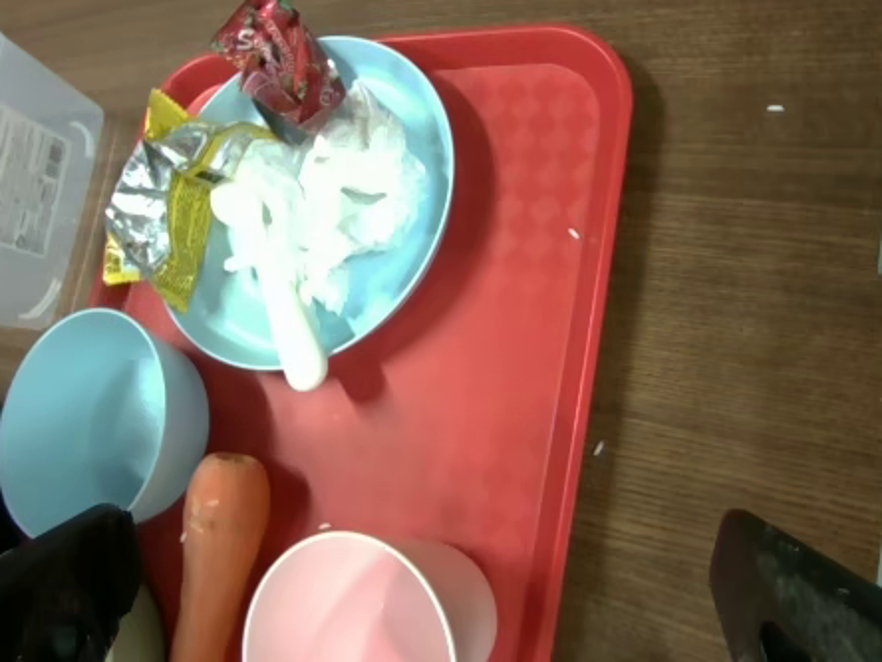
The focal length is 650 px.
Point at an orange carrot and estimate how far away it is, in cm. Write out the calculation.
Location: (229, 492)
Edges: (183, 555), (253, 562)
Size in pixels = sqrt((253 - 183)**2 + (562 - 555)**2) = 70 px
Real size ~ 3.1 cm
Depth = focal length * real size / size in pixels = 650 * 3.1 / 70 = 28.8 cm
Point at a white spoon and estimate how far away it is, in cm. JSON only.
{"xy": [233, 197], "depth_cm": 34.7}
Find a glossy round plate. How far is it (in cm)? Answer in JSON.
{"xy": [223, 327], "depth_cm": 35.3}
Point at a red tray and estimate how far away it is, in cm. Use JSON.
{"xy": [428, 450], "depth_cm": 29.4}
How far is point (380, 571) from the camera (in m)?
0.247
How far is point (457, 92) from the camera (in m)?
0.335
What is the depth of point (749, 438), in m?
0.247
